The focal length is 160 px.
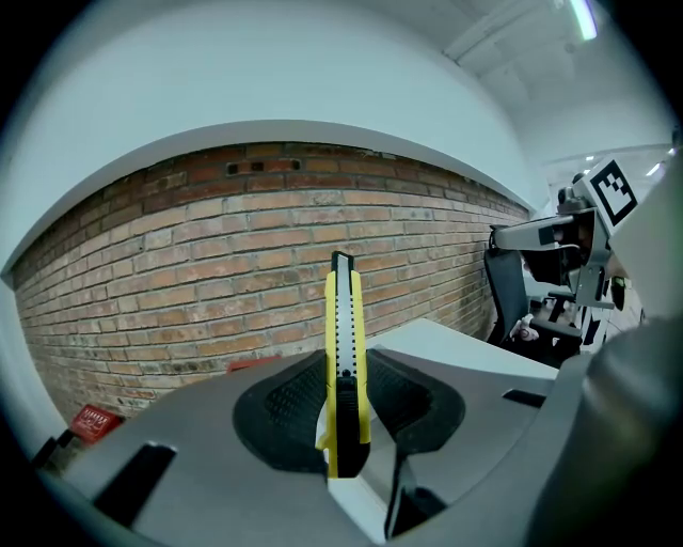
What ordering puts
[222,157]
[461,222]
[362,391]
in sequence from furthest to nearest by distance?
[461,222], [222,157], [362,391]

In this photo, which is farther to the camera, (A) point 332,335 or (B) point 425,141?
(B) point 425,141

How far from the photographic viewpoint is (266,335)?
17.36 inches

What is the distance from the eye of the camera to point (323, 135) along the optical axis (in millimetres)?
375

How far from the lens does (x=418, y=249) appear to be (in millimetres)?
624

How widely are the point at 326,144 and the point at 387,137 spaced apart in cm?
20.5

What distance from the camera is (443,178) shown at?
2.163ft

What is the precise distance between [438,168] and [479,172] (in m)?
0.241

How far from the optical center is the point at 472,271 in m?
0.793

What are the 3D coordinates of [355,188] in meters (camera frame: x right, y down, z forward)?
(0.044, -0.289, 0.511)

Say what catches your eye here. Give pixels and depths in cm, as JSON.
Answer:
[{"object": "knife", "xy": [345, 363], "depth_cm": 9.6}]

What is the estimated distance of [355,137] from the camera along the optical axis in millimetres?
399

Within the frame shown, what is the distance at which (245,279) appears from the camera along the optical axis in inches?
16.26

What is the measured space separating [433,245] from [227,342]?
855 millimetres

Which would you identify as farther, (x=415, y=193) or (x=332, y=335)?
(x=415, y=193)

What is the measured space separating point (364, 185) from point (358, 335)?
54.8 centimetres

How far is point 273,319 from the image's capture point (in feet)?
1.466

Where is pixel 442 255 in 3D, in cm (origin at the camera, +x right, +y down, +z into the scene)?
(46.3, -8.1, 68.0)
